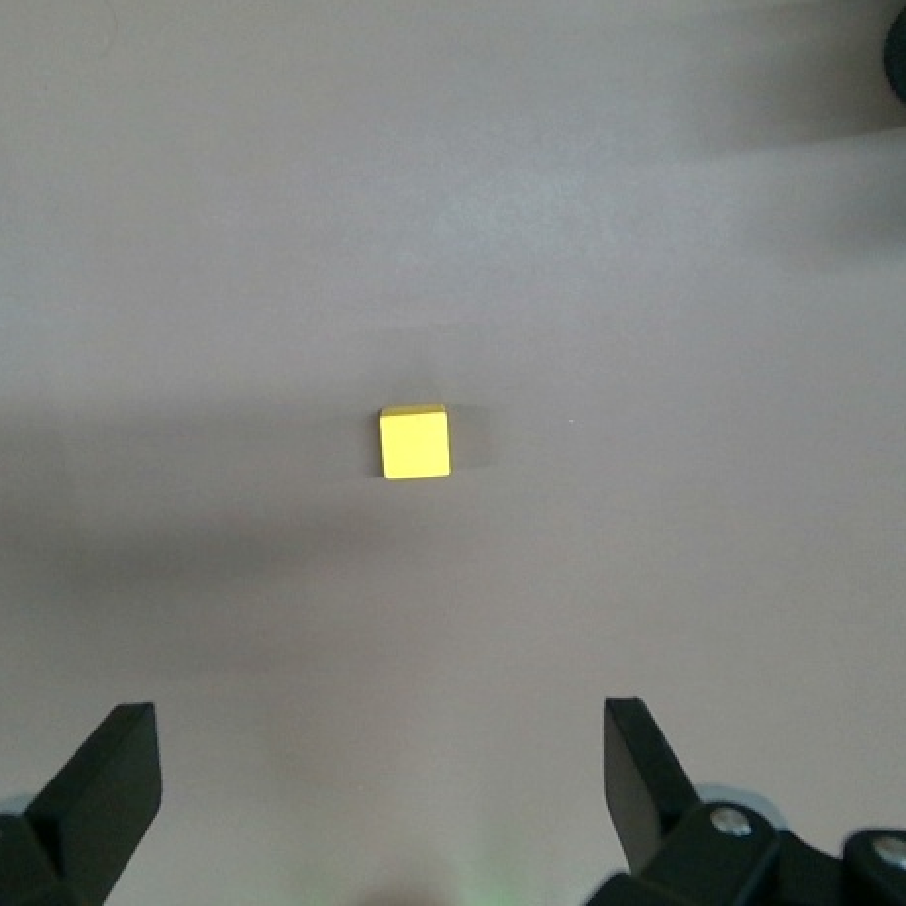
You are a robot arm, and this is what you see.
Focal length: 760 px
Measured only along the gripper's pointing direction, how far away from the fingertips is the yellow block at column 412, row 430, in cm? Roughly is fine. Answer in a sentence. Along the gripper's pointing direction, the yellow block at column 412, row 430 lies ahead of the fingertips by 41 cm.
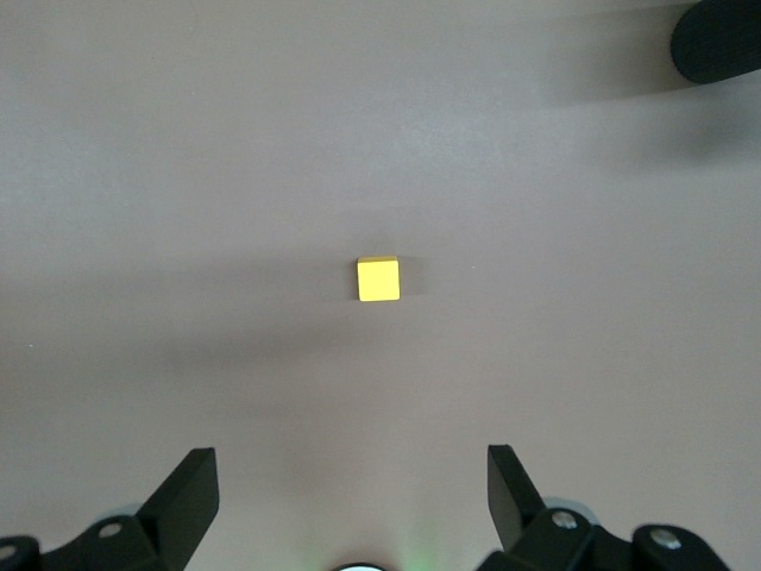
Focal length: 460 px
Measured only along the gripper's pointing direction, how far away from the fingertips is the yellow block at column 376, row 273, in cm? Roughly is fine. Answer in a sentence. Along the gripper's pointing direction, the yellow block at column 376, row 273 lies ahead of the fingertips by 41 cm.
